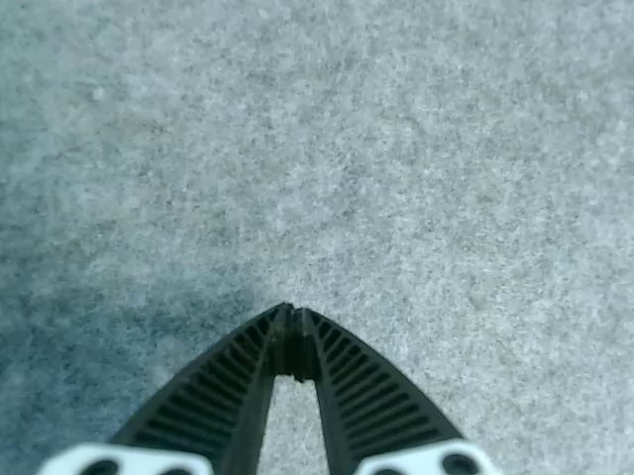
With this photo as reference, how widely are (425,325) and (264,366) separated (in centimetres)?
6.8

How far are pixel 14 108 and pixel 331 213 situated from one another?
0.345 feet

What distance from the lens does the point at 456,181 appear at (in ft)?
0.536

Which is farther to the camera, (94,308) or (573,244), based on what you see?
(573,244)

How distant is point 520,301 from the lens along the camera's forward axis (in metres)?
0.161

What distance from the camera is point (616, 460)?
15.9 cm

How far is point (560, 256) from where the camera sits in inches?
6.56

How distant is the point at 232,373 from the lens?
10.0cm

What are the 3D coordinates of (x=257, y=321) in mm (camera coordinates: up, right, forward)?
(-22, -19, 116)

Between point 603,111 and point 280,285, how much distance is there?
14.6 cm

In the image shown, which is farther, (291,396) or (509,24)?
(509,24)

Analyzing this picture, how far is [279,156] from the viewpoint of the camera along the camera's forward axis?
153 mm

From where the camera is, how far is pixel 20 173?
0.137 metres

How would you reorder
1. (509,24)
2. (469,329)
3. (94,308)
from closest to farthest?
1. (94,308)
2. (469,329)
3. (509,24)

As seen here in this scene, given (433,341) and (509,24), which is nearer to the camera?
(433,341)

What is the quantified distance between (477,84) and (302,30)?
69mm

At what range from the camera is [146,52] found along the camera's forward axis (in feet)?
0.490

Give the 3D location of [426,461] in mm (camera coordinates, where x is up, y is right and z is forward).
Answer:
(-37, 16, 74)

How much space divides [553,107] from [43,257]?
0.187 m

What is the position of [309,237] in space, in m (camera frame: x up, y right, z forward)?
(0.000, -0.007, 0.150)

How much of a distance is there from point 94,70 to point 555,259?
6.80 inches

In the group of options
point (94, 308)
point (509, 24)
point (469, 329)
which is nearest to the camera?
point (94, 308)

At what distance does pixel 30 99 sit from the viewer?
14.1 centimetres
